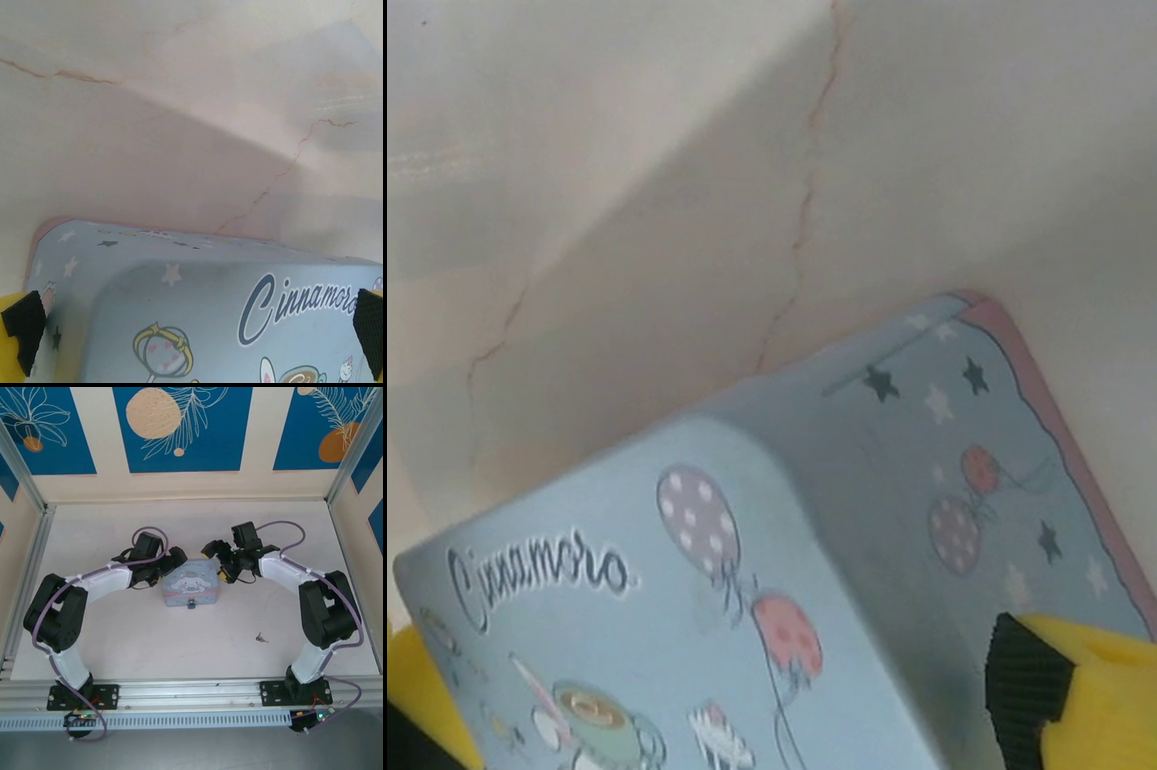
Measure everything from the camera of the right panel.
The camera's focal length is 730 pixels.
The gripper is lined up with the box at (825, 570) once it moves 1.7 cm right and 1.2 cm up.
